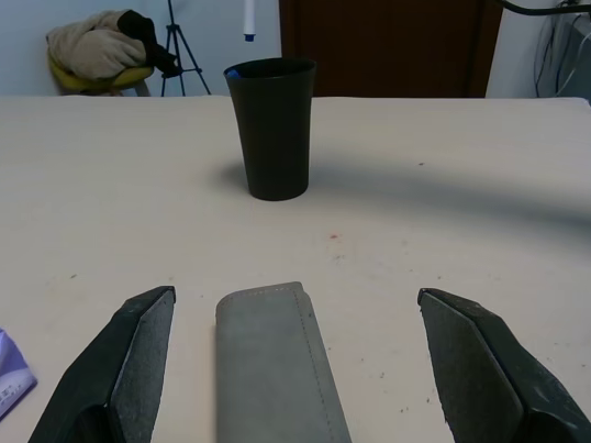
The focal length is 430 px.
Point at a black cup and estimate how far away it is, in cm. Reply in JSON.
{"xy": [269, 89], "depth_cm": 34.3}
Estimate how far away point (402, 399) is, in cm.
21.8
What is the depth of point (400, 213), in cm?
37.0
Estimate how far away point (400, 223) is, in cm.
35.7
